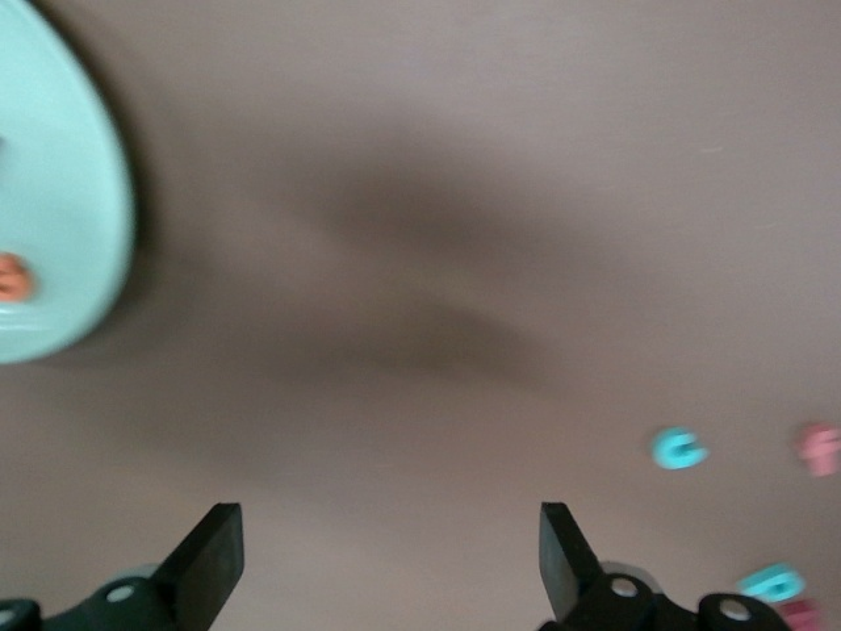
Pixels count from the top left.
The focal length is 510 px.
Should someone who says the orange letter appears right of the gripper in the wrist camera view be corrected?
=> Yes
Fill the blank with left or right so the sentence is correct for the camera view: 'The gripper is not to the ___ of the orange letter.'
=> Left
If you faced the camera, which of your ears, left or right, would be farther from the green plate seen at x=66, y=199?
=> Left
